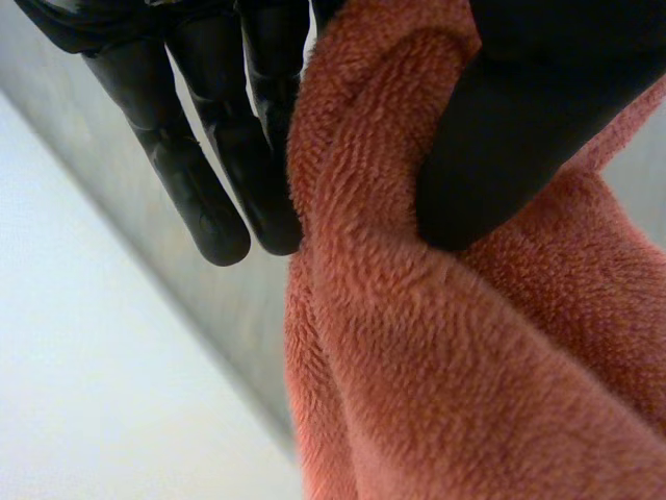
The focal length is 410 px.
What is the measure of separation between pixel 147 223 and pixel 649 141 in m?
0.739

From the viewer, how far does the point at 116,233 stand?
714 millimetres

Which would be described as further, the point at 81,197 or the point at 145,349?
the point at 81,197

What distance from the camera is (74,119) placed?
727 millimetres

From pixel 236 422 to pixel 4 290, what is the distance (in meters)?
0.404

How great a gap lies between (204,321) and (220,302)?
0.039 m

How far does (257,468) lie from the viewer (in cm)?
59.5

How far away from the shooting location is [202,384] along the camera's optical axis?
2.025 ft

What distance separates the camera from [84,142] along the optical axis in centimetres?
72.2

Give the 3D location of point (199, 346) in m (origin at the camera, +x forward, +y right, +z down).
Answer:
(0.625, -0.206, 0.142)

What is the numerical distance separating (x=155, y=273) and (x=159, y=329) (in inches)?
3.63

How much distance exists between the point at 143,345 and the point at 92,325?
0.083m

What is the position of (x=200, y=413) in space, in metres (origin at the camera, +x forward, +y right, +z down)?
(0.605, -0.199, 0.237)

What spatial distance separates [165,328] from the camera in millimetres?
644

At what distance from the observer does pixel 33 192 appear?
27.82 inches

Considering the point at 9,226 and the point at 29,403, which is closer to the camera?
the point at 29,403

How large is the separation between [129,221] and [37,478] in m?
0.384

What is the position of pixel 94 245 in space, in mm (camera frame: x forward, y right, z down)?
(692, -409, -14)

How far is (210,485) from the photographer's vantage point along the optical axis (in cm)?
57.0

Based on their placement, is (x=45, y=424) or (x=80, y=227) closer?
(x=45, y=424)

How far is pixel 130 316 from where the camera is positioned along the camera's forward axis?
0.646 meters
